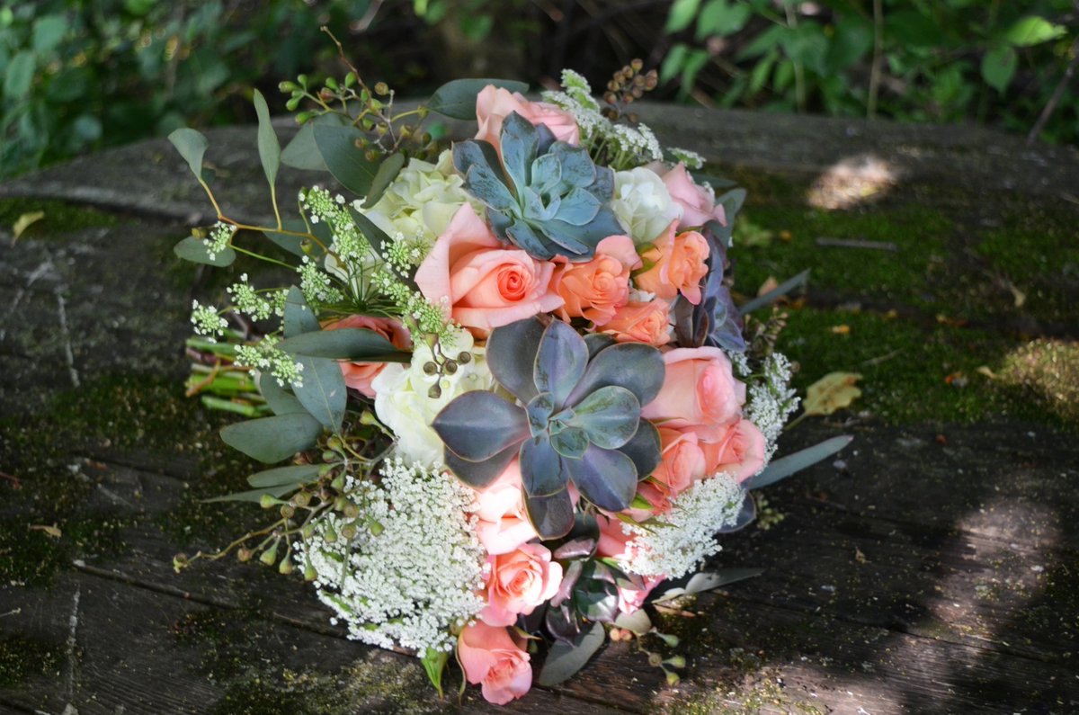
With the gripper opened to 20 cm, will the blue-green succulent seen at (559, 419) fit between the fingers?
Yes

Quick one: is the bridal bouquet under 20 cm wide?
No

